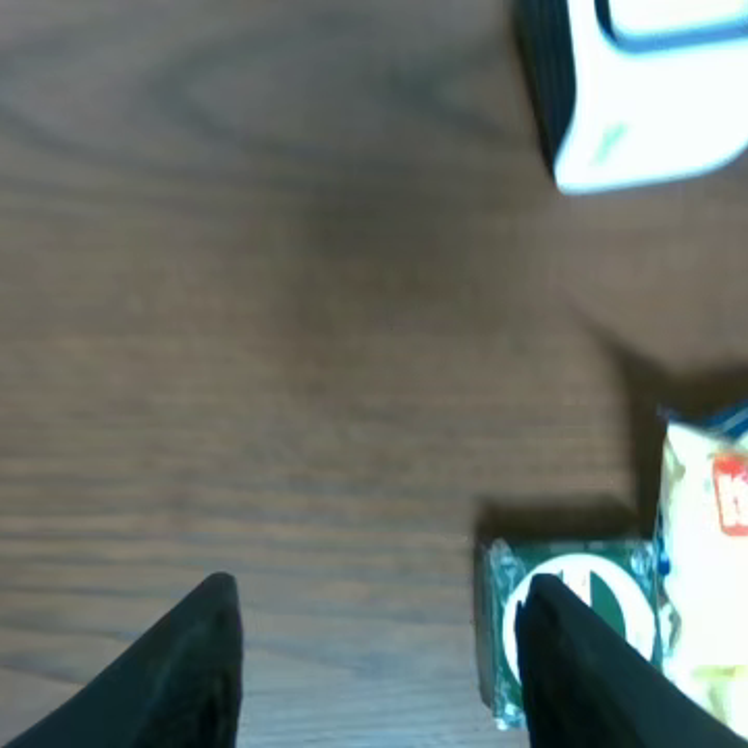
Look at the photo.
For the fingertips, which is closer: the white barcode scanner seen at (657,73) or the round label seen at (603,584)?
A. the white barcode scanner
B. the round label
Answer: B.
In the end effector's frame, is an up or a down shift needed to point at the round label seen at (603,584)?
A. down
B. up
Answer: A.
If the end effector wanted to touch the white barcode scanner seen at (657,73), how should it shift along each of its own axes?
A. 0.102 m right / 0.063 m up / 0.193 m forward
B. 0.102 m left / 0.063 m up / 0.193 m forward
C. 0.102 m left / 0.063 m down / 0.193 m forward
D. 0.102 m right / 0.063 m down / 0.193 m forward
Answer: A.
